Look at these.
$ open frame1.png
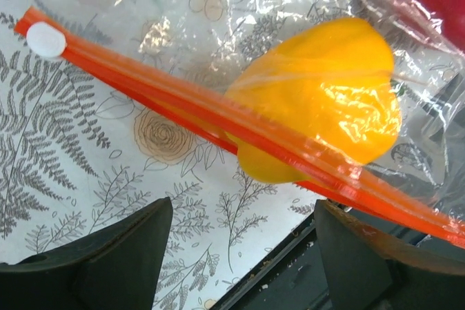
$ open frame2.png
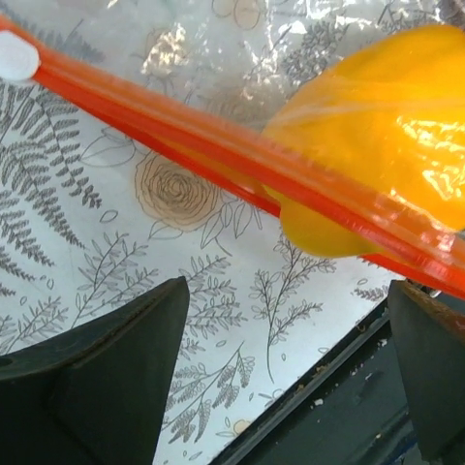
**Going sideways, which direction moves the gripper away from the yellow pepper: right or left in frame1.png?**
left

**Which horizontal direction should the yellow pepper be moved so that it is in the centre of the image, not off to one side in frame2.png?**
left

